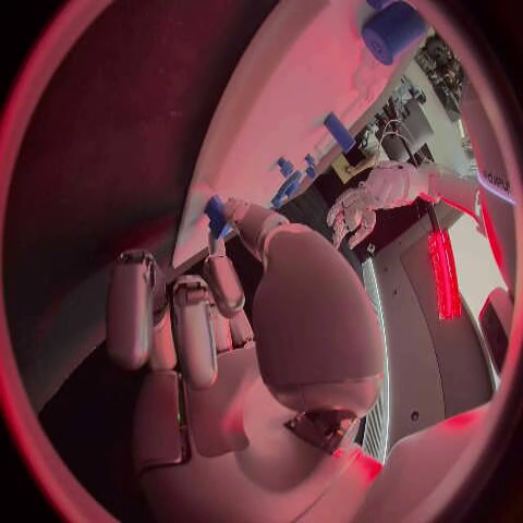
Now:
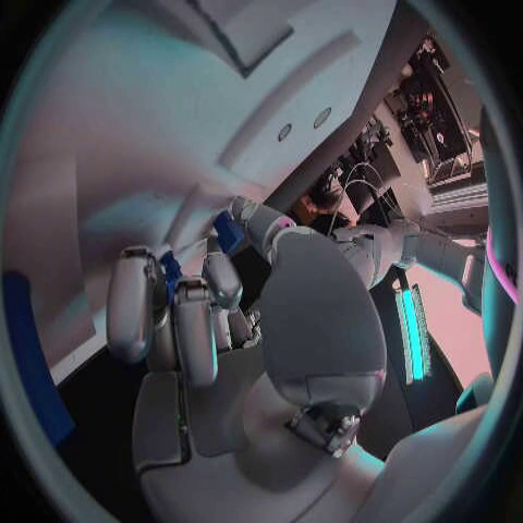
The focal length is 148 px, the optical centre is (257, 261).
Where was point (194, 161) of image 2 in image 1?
[338, 114]
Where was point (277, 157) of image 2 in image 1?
[353, 116]
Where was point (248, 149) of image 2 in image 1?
[350, 113]
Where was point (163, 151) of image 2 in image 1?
[337, 109]
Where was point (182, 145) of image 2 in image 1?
[340, 108]
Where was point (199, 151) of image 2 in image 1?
[340, 111]
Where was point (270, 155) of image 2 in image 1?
[352, 115]
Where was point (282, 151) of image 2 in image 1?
[355, 114]
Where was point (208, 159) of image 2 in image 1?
[340, 114]
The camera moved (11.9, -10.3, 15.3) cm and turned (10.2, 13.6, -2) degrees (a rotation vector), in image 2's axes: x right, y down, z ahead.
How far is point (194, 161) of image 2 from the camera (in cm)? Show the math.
Match in image 1: (338, 114)
Lens distortion: too large to triangulate
Depth ≈ 6.5 cm
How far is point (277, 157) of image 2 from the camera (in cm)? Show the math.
Match in image 1: (353, 116)
Lens distortion: too large to triangulate
Depth ≈ 11.5 cm
